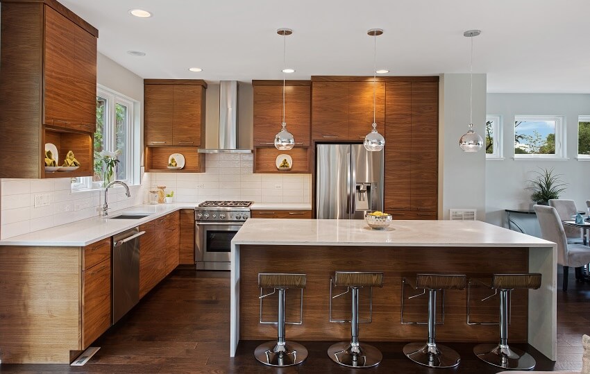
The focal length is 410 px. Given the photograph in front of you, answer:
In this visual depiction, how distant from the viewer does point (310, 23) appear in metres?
3.53

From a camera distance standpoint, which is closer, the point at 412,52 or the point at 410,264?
the point at 410,264

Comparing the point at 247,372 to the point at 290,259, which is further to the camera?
the point at 290,259

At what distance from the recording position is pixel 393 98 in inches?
219

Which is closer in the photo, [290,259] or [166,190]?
[290,259]

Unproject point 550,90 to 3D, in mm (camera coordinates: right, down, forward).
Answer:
(4030, -1520, 6500)

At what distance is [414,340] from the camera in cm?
340

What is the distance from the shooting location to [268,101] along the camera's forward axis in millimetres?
5844

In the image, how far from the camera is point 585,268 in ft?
17.6

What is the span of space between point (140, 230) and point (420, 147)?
365 centimetres

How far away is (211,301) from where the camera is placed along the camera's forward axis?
4.38 meters

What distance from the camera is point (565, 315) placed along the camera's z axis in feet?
13.1

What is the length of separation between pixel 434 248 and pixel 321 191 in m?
2.28

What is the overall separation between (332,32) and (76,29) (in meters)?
2.17

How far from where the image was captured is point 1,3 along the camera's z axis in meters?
2.96

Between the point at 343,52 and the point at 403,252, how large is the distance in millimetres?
2252

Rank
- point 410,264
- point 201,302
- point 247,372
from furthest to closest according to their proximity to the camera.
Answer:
point 201,302 > point 410,264 > point 247,372

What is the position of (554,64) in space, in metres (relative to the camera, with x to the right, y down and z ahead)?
(3.02, -1.43, 4.80)

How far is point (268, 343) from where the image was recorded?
3318 mm

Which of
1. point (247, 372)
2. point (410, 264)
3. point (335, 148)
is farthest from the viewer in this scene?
point (335, 148)

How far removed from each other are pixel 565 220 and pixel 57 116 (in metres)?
6.29

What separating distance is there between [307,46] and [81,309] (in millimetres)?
3103

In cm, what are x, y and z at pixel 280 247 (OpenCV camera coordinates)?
(-12, 50, 340)
